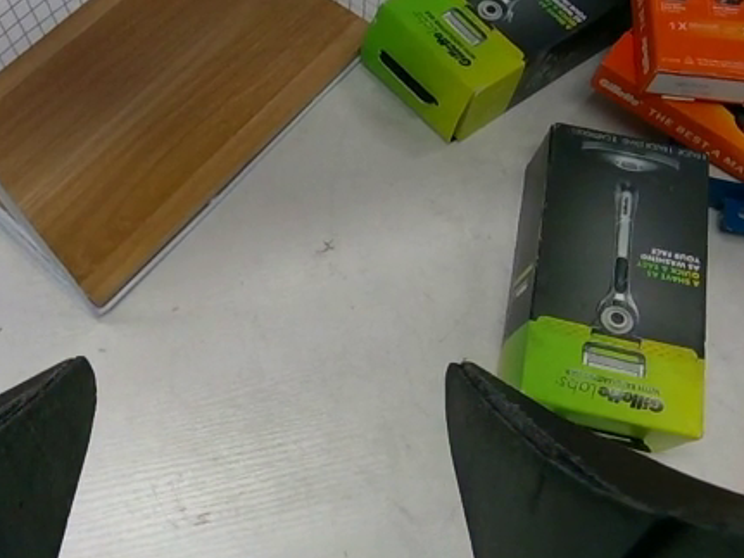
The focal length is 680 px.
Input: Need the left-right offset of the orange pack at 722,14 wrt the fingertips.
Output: 264 mm to the right
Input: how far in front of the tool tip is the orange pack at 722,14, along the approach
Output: 319 mm
